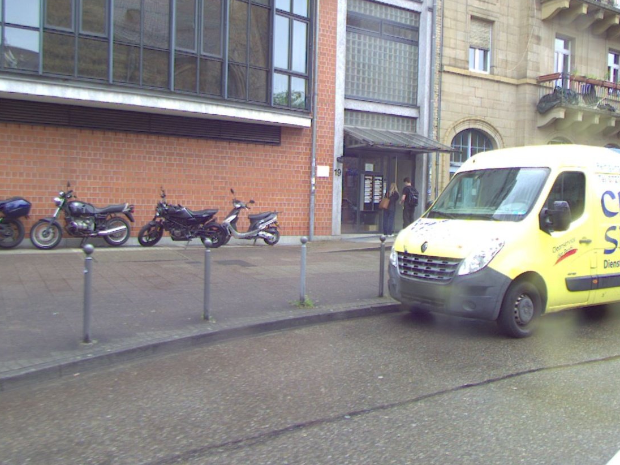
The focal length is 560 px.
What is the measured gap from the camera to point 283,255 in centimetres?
1145

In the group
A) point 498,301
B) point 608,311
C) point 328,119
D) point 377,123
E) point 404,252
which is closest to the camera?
point 498,301

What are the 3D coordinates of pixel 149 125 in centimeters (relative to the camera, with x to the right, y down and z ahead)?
(-386, -248, 1328)

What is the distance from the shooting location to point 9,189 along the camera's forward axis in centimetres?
1167

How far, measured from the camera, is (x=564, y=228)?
7.25 meters

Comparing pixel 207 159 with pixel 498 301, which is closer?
pixel 498 301

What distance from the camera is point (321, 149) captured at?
1583 centimetres

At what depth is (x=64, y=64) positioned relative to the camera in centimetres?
1132

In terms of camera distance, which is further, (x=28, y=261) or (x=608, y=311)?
(x=28, y=261)

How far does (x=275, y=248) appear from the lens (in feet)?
41.6

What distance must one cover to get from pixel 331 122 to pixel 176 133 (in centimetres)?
460

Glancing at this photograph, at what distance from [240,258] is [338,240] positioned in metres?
4.31

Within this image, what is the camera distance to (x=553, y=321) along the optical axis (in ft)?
24.4

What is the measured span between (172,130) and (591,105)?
15.2 meters

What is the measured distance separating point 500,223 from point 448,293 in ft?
3.37

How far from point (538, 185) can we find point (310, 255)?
18.6 feet

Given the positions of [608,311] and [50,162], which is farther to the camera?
[50,162]

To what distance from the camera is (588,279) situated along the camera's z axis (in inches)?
291

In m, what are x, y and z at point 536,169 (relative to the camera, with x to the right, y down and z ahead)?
(3.31, -0.88, 8.16)

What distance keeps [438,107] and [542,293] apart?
12.0 m

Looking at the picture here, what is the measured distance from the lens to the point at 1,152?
1168 centimetres

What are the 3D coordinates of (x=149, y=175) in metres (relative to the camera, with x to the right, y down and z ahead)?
(-3.89, -1.32, 13.38)

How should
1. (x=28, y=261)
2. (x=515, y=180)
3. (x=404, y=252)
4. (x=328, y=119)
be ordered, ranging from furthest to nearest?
(x=328, y=119) > (x=28, y=261) > (x=515, y=180) > (x=404, y=252)
